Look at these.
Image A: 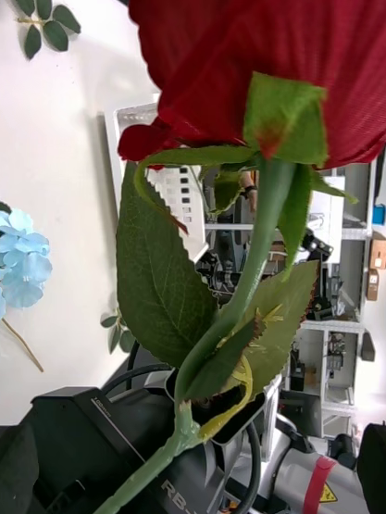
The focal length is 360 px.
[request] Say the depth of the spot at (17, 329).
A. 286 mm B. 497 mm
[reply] B
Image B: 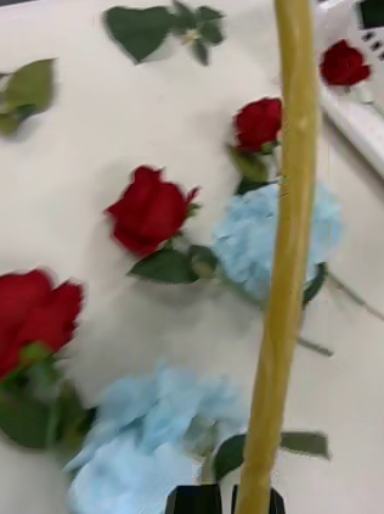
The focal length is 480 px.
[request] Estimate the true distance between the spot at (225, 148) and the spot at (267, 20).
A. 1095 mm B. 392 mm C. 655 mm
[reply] B
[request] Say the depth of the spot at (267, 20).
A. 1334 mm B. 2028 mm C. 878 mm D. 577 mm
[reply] C
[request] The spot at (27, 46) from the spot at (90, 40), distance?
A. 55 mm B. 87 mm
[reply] B
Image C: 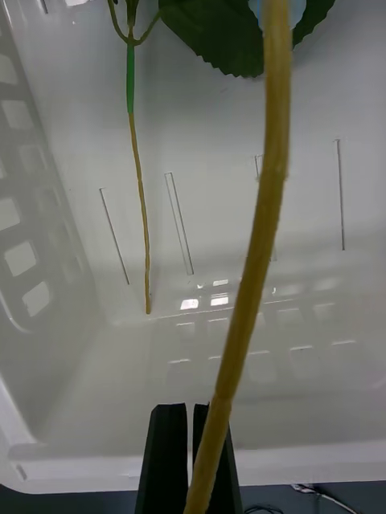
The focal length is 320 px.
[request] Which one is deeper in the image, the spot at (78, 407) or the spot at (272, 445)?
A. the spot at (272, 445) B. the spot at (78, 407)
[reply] B
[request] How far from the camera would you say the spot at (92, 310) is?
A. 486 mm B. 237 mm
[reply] B
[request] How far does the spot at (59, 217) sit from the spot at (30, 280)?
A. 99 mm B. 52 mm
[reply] B
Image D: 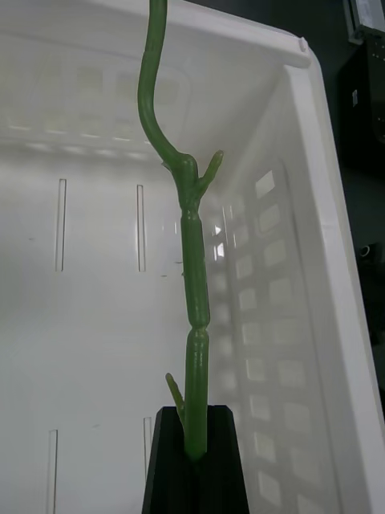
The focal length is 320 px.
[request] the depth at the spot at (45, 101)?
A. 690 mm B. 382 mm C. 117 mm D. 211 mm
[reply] D
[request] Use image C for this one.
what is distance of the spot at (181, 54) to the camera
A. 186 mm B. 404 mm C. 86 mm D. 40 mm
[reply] A
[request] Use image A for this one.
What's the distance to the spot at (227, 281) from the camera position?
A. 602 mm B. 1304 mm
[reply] B
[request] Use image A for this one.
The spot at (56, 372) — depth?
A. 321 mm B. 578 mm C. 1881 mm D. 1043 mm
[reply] B
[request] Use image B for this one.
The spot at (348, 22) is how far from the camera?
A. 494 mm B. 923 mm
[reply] B
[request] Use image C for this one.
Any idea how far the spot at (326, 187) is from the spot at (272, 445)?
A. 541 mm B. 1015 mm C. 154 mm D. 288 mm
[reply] C
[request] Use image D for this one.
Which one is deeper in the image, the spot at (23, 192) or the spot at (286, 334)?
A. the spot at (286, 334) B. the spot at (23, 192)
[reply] B
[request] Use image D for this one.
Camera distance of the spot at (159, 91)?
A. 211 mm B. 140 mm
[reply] A
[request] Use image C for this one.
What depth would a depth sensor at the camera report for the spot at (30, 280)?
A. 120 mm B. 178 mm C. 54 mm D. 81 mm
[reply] B
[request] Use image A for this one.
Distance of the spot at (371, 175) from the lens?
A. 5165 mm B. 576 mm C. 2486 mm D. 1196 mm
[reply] A
